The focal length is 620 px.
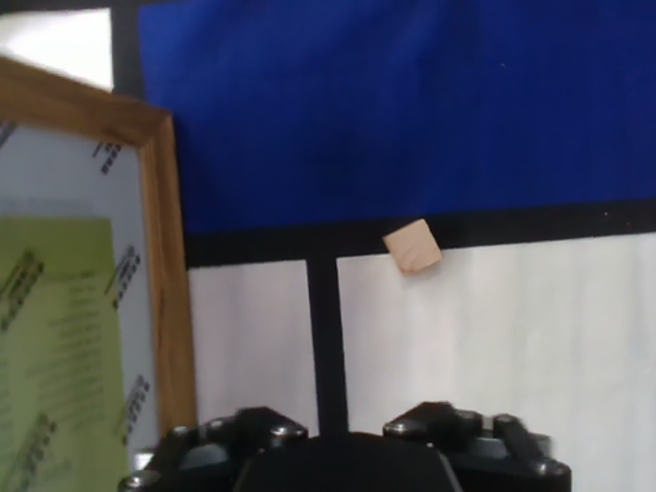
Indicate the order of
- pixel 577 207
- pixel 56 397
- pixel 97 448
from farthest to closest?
pixel 577 207 → pixel 97 448 → pixel 56 397

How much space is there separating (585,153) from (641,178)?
43mm

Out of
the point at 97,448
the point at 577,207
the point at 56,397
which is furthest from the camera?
the point at 577,207

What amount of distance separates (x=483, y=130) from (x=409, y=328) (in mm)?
148

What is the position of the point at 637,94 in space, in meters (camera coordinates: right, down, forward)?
(0.217, -0.106, 0.424)

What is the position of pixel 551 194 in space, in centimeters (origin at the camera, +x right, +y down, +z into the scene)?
(15.6, -3.6, 42.6)

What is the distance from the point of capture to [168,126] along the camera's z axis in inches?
16.59

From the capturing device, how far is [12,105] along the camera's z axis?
0.990 ft

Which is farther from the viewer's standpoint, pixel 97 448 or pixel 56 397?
pixel 97 448

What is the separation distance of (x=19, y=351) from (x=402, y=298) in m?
0.24

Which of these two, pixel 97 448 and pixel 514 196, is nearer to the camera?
pixel 97 448

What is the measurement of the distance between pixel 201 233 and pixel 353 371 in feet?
0.47

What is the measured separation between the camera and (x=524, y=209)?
0.43 meters

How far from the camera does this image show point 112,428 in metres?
0.36

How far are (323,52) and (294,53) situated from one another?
2.0cm

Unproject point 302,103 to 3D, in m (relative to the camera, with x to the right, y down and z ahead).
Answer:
(-0.017, -0.099, 0.430)

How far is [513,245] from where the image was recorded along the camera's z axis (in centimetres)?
42.7

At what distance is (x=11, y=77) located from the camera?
0.972 ft

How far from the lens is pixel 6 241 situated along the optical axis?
29.5cm

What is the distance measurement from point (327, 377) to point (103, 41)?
0.910ft

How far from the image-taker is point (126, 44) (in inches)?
16.96

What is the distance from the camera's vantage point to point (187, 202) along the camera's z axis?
0.43 metres
